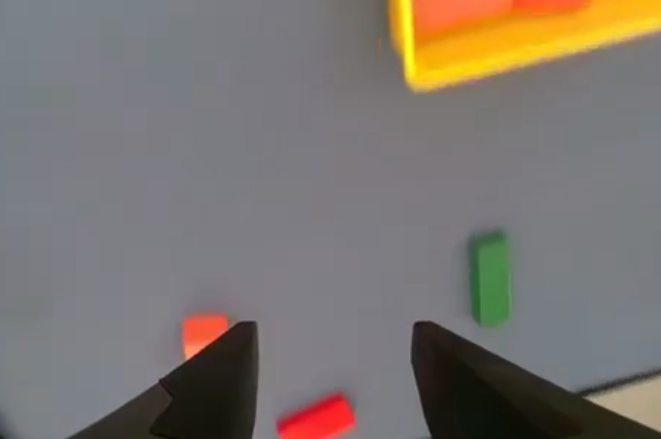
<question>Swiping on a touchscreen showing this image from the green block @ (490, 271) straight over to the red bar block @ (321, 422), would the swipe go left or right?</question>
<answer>left</answer>
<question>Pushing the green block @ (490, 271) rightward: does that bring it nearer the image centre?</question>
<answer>no</answer>
